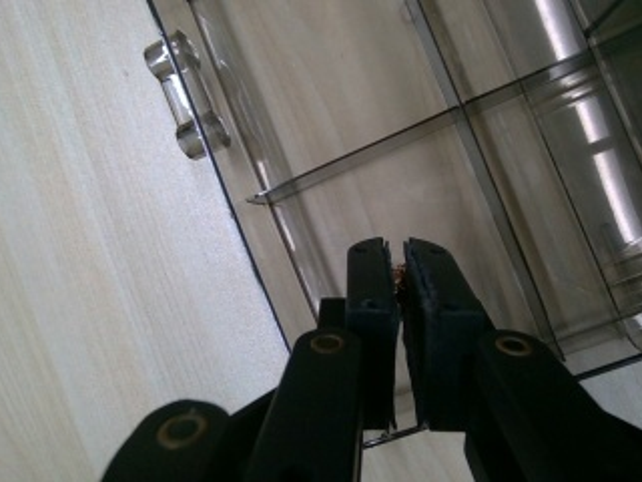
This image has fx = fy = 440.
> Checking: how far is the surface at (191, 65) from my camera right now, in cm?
13 centimetres.
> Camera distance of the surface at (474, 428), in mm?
68 millimetres.
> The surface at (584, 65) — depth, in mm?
123 millimetres.
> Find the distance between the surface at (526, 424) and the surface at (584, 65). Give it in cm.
12 centimetres.
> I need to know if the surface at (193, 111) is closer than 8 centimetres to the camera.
No.
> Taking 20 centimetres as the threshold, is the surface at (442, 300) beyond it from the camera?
No.
